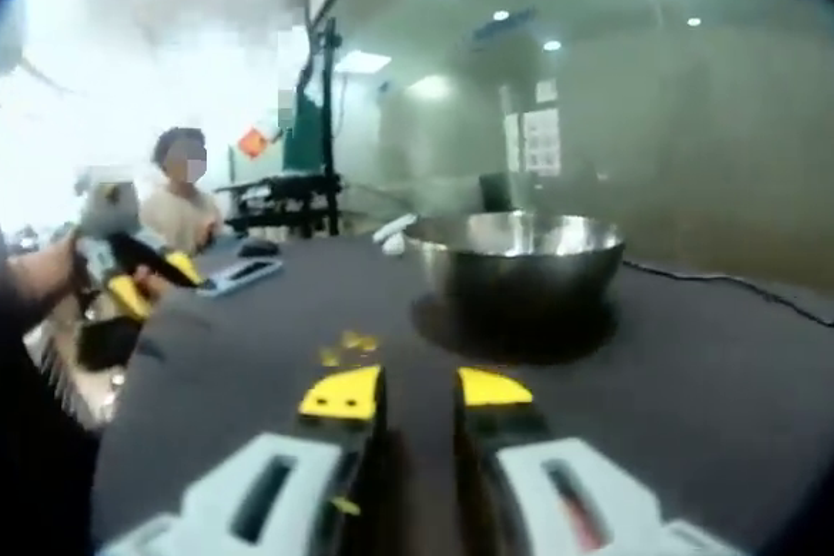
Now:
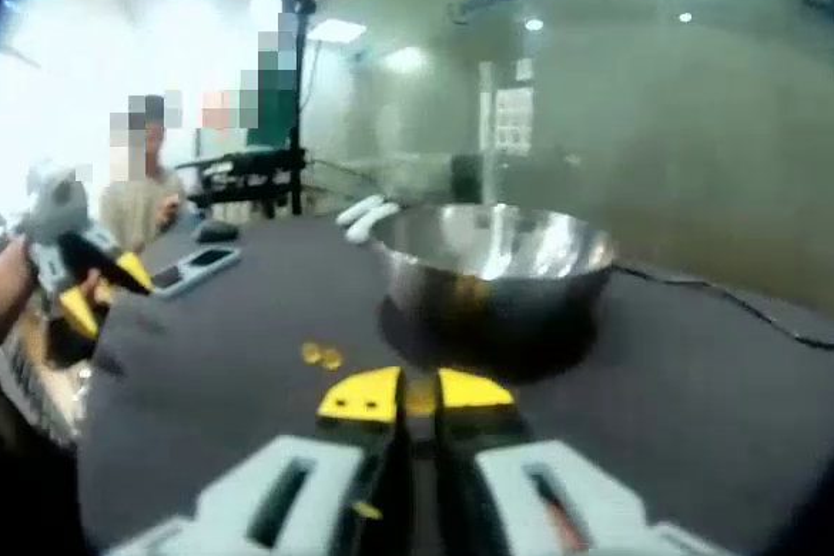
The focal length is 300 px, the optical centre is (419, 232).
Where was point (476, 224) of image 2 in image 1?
[502, 228]
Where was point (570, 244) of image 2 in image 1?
[586, 239]
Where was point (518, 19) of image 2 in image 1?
[535, 40]
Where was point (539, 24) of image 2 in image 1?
[557, 45]
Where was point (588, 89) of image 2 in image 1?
[601, 101]
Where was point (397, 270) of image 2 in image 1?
[429, 261]
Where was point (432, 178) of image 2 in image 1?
[465, 200]
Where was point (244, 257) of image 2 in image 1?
[286, 267]
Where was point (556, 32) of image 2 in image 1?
[571, 48]
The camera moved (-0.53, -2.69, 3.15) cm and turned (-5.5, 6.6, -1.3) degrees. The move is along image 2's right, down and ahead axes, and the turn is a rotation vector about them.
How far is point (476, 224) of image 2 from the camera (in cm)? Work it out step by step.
In image 1: (502, 228)
Lens distortion: small
With the camera's turn undone = (502, 228) rotated by (5.5, -6.6, 1.3) degrees = (467, 201)
Disparity in y = 201 − 224 = -23 px
Pixels from centre = 201 − 232 = -31 px
Depth = (focal length × move down − pixels from centre × move ahead) / disparity = (300 × (-2.69) − (-31) × 3.15) / (-23) = (-807 − (-97.65)) / (-23) = -709.35 / (-23) = 30.8 cm
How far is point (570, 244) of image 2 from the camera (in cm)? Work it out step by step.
In image 1: (586, 239)
Lens distortion: too large to triangulate
Depth by eye ≈ 26.3 cm
